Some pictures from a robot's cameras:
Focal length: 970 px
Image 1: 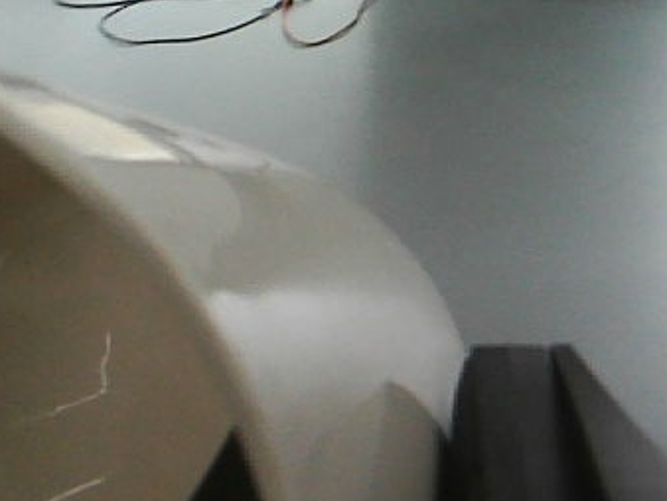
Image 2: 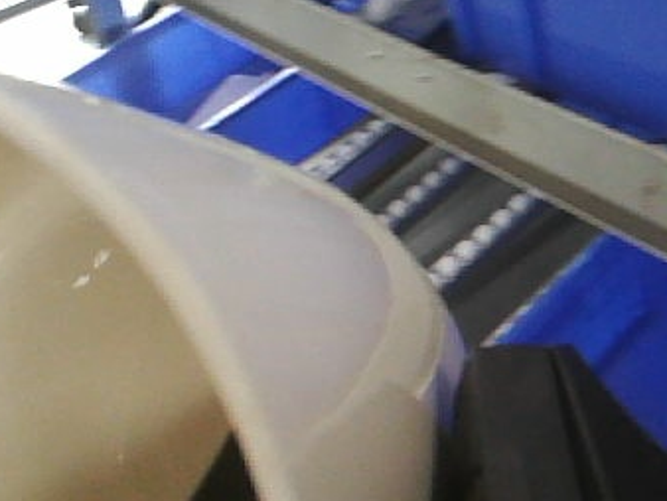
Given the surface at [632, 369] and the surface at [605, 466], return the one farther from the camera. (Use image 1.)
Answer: Checking the surface at [632, 369] against the surface at [605, 466], the farther from the camera turns out to be the surface at [632, 369].
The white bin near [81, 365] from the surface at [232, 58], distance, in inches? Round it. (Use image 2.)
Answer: Taking depth into account, the white bin near [81, 365] and the surface at [232, 58] are 66 in apart.
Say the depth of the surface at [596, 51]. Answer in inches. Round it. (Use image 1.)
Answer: The camera sees the surface at [596, 51] at a depth of 82 in.
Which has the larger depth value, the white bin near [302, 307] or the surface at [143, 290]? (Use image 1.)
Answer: As for the white bin near [302, 307] and the surface at [143, 290], the farther away is the surface at [143, 290].
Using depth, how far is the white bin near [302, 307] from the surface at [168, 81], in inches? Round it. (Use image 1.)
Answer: Going straight from the white bin near [302, 307] to the surface at [168, 81] covers 87 in.
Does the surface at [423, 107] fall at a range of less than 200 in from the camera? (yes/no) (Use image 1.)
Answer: yes
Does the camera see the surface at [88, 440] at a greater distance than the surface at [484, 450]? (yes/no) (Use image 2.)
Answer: yes
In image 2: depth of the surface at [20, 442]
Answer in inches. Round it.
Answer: From the lens, the surface at [20, 442] is about 7 in away.
